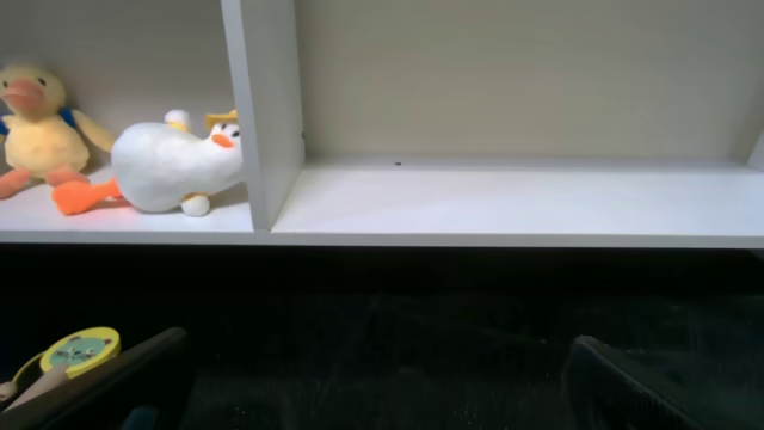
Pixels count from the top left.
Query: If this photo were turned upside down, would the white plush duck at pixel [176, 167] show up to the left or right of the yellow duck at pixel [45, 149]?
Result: left
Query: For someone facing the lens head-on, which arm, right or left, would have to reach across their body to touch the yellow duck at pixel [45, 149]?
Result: left
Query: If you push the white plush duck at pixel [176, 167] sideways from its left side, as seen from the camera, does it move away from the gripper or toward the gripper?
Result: toward the gripper
